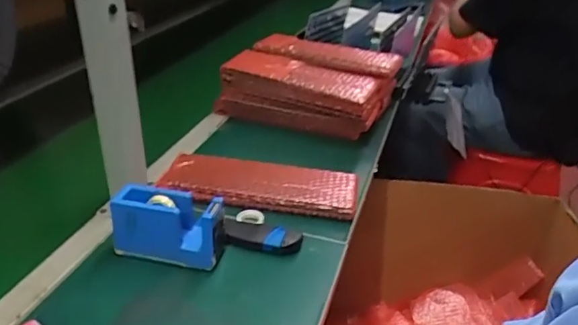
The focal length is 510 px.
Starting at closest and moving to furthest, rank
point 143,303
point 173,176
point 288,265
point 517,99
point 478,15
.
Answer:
point 143,303 → point 288,265 → point 173,176 → point 517,99 → point 478,15

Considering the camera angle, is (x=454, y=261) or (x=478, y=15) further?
(x=478, y=15)

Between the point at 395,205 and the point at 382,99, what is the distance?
0.240m

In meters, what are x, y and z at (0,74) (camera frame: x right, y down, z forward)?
(-0.581, -0.177, 1.027)

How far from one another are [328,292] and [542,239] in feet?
2.516

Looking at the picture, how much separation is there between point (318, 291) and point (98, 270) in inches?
10.32

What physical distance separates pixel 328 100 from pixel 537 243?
0.619 metres

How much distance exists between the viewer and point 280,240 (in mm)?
651

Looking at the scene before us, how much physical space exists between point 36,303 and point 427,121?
4.346 ft

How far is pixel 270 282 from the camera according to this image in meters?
0.605

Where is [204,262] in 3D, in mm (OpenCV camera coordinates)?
(-101, 121, 613)

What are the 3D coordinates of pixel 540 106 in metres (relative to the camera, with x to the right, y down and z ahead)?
(0.707, -0.158, 1.436)

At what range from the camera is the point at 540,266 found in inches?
45.40

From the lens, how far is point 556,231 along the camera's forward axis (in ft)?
3.772

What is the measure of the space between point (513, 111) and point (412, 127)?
0.973ft

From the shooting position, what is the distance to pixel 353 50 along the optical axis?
3.398ft

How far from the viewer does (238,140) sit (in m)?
0.963

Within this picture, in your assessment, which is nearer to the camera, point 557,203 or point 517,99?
point 557,203

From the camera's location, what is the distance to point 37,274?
58.6 centimetres

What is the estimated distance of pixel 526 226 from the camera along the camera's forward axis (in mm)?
1146

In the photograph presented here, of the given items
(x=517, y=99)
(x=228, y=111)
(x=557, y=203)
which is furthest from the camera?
(x=517, y=99)

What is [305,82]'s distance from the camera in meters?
0.931

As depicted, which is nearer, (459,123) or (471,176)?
(459,123)
